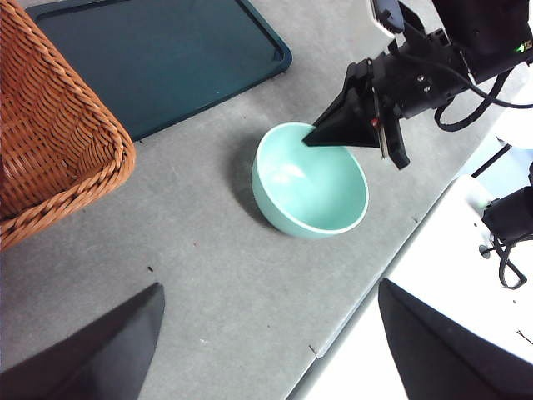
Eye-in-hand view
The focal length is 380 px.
The bowl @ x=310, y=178, left or right of the fingertips, and how much, in centimetres?
=> right: 4.0
up or down, end-effector frame, gripper line to the basket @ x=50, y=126, how far
Use centimetres.
=> up: 2.0
From the jaws, how far left or right is the tray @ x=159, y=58, in centimetres?
=> left: 12.1
How far does the TCP still need to travel forward to reach the level of the tray, in centimetres? Leave out the unit.
=> 32.5
Side offset from my fingertips to the basket, in centimetres?
=> left: 17.9
